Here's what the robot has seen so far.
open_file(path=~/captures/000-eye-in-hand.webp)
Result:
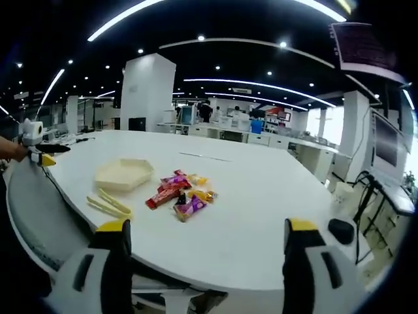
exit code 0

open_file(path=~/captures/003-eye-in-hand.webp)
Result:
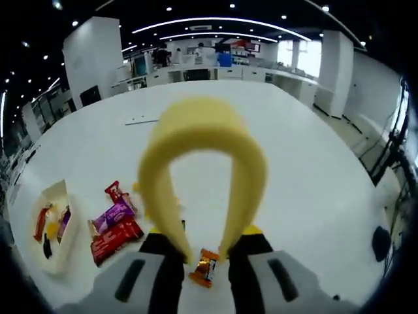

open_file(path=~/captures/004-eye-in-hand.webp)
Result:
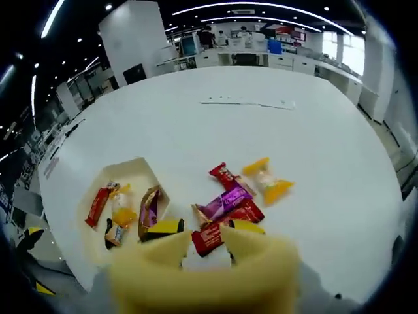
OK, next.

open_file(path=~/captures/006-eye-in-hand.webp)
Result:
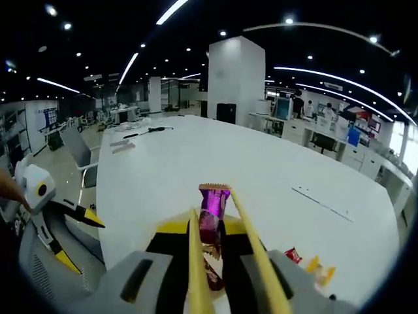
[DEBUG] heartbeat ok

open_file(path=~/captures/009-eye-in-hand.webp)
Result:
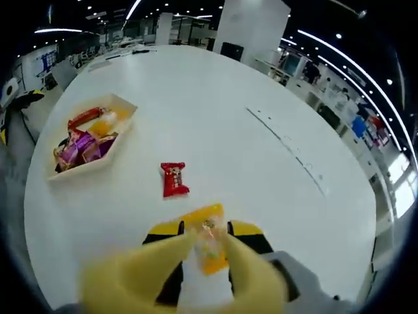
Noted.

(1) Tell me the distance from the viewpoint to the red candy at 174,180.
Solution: 15.4 cm
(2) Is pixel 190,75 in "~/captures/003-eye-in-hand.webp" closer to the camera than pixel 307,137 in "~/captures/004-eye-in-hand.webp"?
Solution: No
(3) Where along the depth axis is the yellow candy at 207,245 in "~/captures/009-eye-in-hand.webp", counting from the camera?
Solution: 11.5 cm
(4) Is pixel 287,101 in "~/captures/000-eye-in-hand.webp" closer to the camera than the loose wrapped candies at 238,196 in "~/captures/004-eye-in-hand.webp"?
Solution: No
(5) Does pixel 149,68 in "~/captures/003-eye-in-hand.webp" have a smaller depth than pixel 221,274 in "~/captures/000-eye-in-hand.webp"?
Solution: No
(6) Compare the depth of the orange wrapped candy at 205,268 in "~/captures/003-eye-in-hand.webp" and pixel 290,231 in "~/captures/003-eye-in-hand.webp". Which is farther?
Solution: Pixel 290,231 in "~/captures/003-eye-in-hand.webp"
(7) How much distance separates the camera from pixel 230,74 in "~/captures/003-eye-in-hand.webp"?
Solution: 179.5 cm
